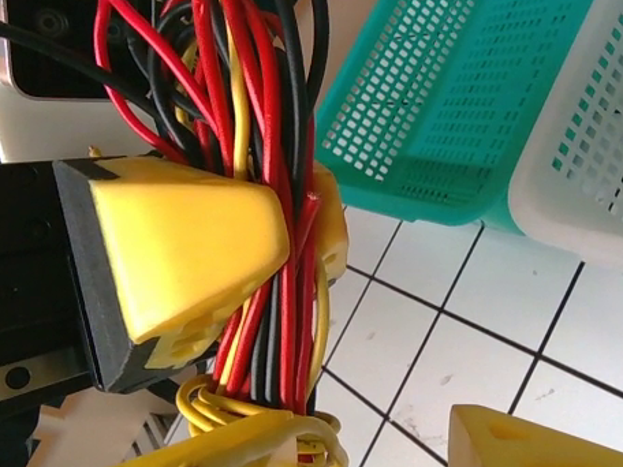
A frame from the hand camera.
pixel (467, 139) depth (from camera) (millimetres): 511
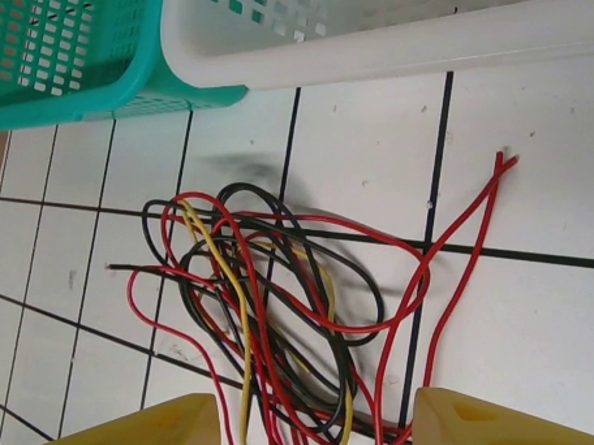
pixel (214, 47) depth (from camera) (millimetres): 240
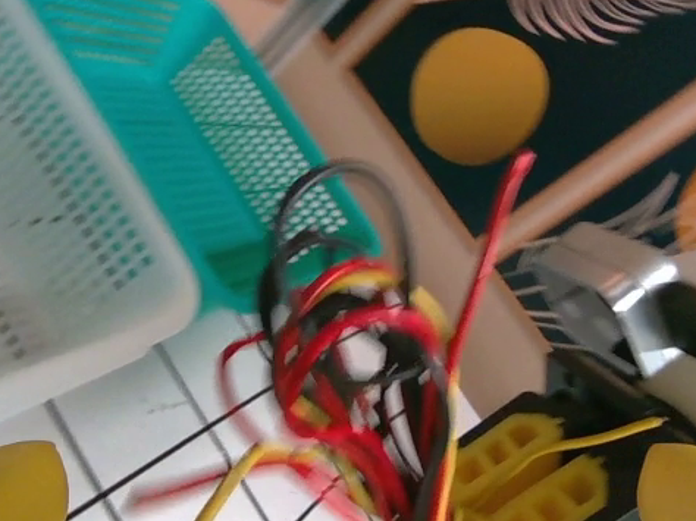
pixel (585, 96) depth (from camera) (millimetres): 712
